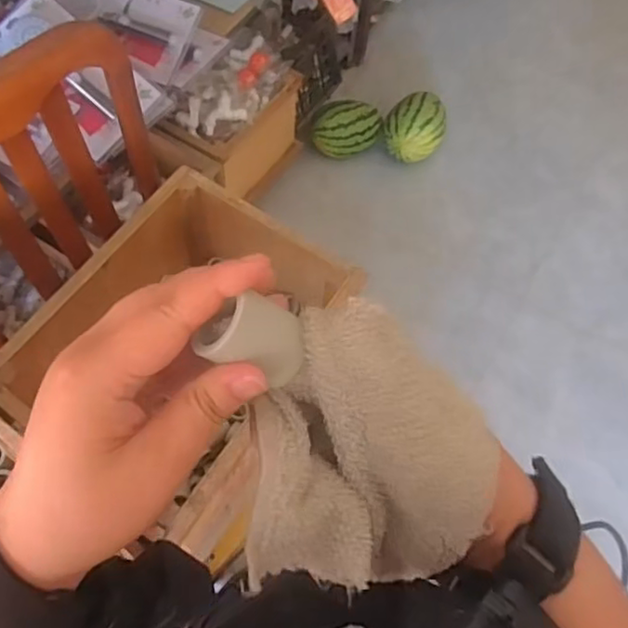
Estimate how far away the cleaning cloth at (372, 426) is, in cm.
25.3
